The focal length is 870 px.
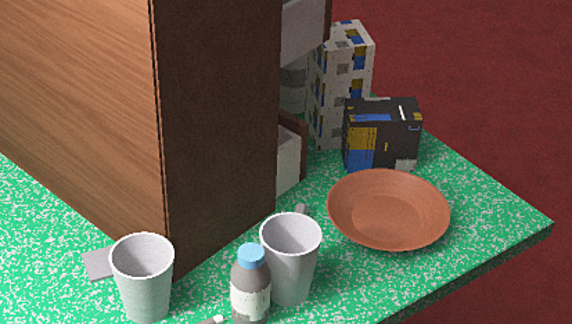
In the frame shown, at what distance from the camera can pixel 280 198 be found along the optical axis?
3.949ft

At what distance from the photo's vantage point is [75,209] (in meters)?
1.167

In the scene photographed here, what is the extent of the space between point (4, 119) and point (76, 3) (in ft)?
1.136

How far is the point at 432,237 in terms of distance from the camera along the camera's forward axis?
112.6cm

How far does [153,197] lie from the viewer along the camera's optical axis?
0.997 m

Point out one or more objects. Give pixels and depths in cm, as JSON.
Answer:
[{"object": "cup", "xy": [290, 267], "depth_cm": 99.7}, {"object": "plate", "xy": [388, 209], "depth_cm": 118.8}, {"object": "box", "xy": [337, 79], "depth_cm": 121.4}, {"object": "bottle", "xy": [251, 287], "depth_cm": 97.6}]

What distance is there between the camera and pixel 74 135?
3.491ft

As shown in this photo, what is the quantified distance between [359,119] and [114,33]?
420mm

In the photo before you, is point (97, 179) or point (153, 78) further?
point (97, 179)

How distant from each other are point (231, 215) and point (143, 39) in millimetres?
321

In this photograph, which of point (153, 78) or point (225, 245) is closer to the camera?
point (153, 78)

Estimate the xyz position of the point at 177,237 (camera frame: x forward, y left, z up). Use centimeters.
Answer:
(103.5, 13.0, -9.1)

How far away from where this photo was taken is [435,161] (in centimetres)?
127.9

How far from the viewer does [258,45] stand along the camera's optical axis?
98.4 centimetres

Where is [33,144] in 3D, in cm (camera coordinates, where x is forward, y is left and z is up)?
(116.3, 34.5, 2.4)

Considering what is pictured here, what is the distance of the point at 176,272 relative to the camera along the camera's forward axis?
1067 mm

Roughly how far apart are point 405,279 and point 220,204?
0.248 meters
